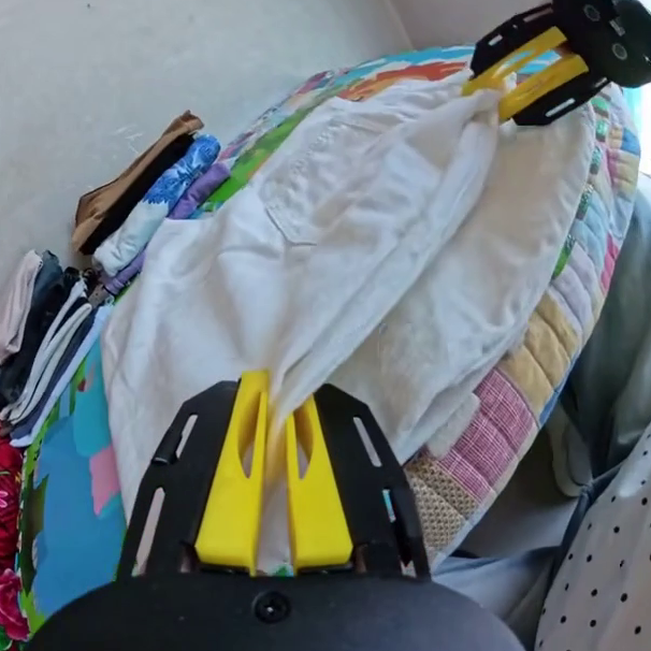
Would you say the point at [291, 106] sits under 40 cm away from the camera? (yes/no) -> no
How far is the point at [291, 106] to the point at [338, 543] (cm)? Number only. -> 118.9
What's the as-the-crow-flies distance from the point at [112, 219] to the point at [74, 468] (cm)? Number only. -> 57.3
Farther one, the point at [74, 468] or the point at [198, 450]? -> point at [74, 468]
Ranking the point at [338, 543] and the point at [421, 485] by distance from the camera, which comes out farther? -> point at [421, 485]
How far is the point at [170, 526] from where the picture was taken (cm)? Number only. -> 5.4
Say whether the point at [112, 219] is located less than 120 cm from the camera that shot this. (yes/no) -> yes
